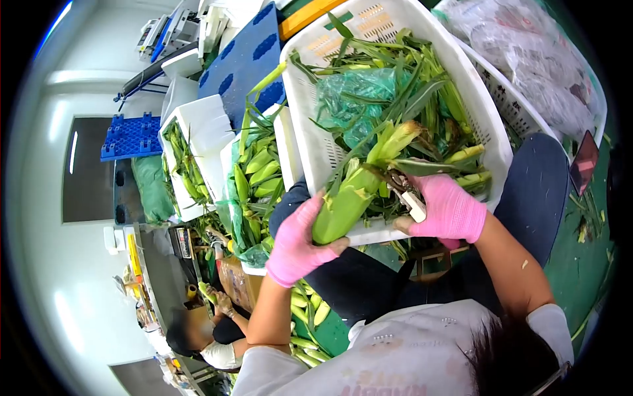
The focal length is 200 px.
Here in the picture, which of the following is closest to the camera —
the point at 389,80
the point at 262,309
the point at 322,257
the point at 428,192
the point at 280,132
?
the point at 428,192

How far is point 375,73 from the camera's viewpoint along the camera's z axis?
465 mm

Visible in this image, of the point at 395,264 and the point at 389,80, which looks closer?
the point at 389,80

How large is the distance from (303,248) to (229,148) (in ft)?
2.303

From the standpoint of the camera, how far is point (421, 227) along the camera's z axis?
218 millimetres

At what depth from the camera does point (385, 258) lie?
30.04 inches

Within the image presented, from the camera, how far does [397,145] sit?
21.0cm

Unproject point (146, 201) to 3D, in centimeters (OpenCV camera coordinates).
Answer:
(-156.9, 6.0, 142.2)

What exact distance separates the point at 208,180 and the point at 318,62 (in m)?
0.809

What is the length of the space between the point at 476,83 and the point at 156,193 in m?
2.150

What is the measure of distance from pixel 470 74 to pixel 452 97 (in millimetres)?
123

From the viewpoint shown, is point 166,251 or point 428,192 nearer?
point 428,192

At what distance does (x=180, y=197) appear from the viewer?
1.262 m

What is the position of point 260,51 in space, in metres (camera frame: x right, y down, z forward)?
(-0.333, -0.891, 1.003)

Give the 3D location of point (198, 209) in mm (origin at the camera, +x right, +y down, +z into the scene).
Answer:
(-802, 106, 1246)

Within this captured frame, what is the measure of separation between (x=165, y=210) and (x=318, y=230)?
6.124 feet

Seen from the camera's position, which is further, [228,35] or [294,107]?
[228,35]

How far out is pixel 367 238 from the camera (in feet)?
1.404

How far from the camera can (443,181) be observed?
217 millimetres

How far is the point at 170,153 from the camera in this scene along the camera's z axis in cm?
111.0

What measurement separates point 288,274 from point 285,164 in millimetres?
422

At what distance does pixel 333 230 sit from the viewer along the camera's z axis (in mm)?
279

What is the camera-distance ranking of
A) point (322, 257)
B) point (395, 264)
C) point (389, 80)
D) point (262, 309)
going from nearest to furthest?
1. point (322, 257)
2. point (262, 309)
3. point (389, 80)
4. point (395, 264)
